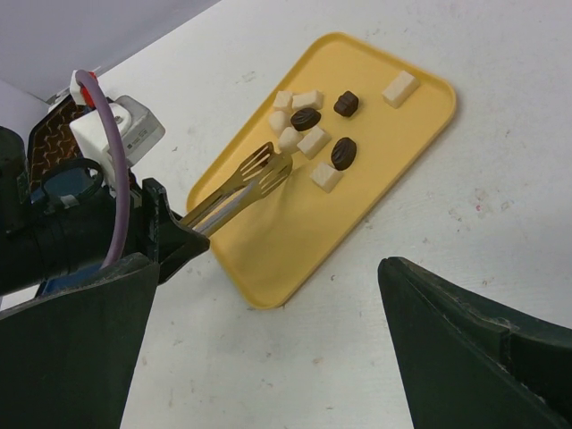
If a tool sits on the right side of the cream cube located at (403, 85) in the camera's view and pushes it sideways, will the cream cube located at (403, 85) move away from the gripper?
No.
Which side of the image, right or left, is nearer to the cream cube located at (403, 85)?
Right.
